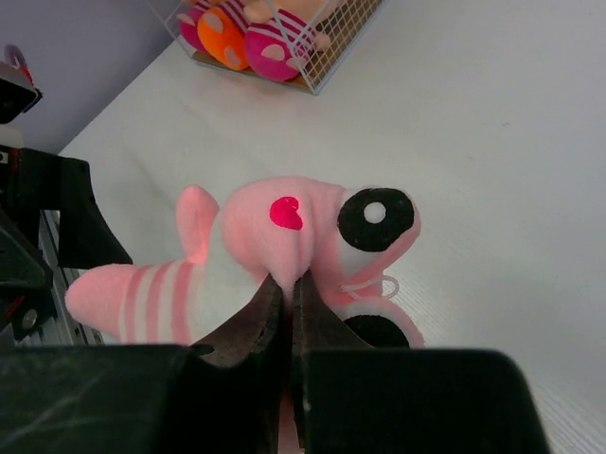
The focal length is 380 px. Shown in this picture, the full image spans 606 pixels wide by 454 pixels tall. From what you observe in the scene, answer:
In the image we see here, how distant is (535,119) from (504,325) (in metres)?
0.209

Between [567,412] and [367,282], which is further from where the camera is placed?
[567,412]

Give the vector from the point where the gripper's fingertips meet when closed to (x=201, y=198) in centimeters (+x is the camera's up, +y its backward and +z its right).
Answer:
(3.5, -4.2, -4.8)

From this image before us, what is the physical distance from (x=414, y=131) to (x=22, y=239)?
0.373 m

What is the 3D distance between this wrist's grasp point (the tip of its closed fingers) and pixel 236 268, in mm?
26

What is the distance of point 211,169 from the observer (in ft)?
1.734

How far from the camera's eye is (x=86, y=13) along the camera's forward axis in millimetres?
674

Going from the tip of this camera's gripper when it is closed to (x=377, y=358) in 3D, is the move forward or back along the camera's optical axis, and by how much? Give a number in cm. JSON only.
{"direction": "back", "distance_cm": 11.6}

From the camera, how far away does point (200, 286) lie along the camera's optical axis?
0.174 meters

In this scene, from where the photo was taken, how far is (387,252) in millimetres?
142

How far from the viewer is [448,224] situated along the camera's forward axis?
1.171 ft

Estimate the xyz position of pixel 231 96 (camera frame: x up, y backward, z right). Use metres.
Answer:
(0.210, -0.586, -0.115)

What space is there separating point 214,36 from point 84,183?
0.300 metres

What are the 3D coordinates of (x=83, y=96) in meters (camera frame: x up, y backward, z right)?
(0.270, -0.745, -0.445)

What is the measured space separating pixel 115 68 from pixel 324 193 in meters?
0.779

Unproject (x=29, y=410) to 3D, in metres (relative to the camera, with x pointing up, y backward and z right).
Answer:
(-0.015, -0.031, -0.023)

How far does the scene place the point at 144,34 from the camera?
2.447ft

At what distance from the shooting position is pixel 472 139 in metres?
0.385

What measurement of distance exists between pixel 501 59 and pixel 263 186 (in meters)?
0.388

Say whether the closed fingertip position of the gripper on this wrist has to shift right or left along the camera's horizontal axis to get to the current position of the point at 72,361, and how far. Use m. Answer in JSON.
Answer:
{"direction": "left", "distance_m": 0.016}

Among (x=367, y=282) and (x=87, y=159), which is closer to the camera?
(x=367, y=282)

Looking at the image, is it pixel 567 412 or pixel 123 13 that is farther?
pixel 123 13

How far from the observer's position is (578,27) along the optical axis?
0.391m

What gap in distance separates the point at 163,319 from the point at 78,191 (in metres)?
0.223

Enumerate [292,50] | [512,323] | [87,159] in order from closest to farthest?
1. [512,323]
2. [292,50]
3. [87,159]

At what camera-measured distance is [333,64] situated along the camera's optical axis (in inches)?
20.13

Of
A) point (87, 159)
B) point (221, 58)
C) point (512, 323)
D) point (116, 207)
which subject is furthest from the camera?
point (87, 159)
